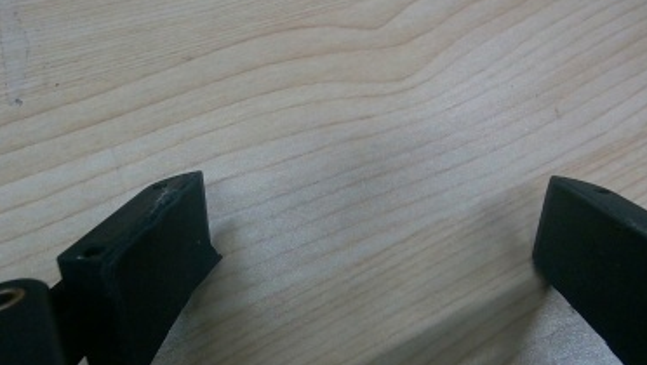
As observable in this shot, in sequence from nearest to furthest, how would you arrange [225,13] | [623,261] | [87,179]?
1. [623,261]
2. [87,179]
3. [225,13]

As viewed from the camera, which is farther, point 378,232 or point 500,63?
point 500,63

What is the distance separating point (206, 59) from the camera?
0.131 meters

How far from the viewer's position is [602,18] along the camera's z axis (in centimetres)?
13.3

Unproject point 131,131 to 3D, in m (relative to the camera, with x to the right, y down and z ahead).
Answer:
(-0.060, -0.016, 0.120)

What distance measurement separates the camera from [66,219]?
0.353ft

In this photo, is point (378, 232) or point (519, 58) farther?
point (519, 58)

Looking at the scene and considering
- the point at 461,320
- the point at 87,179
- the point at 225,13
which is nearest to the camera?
the point at 461,320

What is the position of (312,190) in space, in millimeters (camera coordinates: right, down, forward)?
(-3, 2, 108)

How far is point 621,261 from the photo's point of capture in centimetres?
5.9

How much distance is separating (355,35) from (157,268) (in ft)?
0.333

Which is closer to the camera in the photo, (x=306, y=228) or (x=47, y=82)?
(x=306, y=228)

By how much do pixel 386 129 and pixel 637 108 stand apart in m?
0.081

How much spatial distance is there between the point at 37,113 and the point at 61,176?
0.089ft

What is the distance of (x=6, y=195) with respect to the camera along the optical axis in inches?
4.40

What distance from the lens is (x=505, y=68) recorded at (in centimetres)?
12.5

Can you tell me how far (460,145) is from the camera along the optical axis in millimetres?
113

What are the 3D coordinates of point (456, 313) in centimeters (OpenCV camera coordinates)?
(3.3, 3.3, 9.2)

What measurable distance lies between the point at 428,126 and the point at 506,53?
4.3 centimetres

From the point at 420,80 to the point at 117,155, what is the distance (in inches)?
3.85

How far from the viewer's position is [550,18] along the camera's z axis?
0.134 metres

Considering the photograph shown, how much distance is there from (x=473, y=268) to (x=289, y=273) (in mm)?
48

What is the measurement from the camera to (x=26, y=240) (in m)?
0.106
